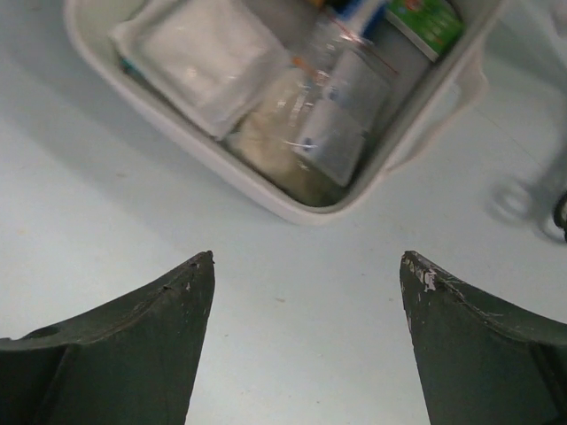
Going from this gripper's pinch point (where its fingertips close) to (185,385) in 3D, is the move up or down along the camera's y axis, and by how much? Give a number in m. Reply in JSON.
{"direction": "down", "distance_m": 0.033}

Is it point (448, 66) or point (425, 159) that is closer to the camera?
point (448, 66)

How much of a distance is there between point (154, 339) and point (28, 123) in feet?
1.000

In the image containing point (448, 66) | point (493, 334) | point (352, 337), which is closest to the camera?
point (493, 334)

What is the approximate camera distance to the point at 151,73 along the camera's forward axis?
0.947ft

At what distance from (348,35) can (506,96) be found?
0.522ft

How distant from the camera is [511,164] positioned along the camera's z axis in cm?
32.5

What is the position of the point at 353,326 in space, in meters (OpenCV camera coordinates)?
(0.057, 0.094, 0.310)

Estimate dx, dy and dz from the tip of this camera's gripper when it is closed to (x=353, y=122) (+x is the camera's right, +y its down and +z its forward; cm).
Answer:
(4.5, -8.9, 14.4)

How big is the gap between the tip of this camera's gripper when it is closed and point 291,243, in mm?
167

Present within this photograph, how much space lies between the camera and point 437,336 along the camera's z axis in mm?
103

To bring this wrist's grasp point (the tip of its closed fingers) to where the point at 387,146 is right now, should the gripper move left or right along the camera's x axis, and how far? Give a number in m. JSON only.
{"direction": "right", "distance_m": 0.063}

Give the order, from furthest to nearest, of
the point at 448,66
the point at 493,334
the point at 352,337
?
1. the point at 352,337
2. the point at 448,66
3. the point at 493,334

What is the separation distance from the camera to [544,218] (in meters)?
0.321

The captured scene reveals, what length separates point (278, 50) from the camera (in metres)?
0.296

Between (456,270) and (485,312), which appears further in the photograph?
(456,270)

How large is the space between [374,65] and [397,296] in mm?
191

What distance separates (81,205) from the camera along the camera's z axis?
316 mm

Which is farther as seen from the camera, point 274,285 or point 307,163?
point 274,285

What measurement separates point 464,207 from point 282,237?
0.526ft

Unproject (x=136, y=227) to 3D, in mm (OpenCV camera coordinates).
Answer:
(-117, 12, 315)

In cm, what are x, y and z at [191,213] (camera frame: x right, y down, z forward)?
(-7.4, 0.1, 31.7)

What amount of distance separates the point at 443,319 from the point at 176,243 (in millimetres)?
251

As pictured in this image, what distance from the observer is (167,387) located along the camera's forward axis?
0.102 metres

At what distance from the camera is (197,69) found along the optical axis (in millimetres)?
283

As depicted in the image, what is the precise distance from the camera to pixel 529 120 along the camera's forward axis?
329mm

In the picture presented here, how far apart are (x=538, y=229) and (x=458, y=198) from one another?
0.255 ft
